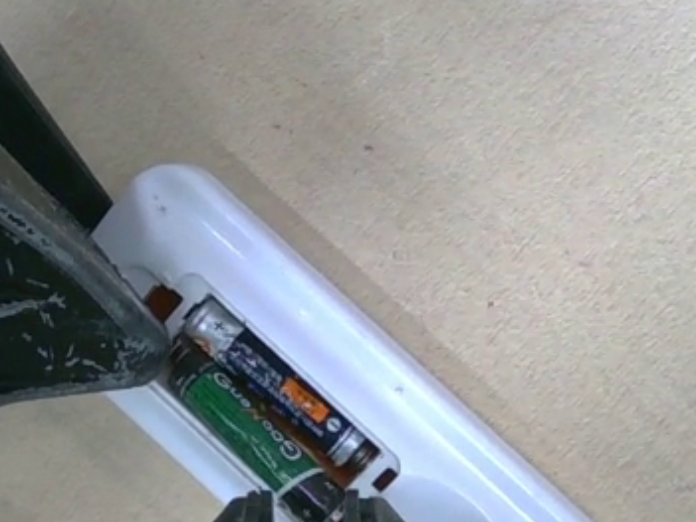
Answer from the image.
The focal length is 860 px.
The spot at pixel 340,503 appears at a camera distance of 164 millimeters.
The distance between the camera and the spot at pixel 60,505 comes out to 199 millimeters.
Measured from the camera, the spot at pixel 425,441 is 163 millimeters away.
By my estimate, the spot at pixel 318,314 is 165 millimeters from the camera.
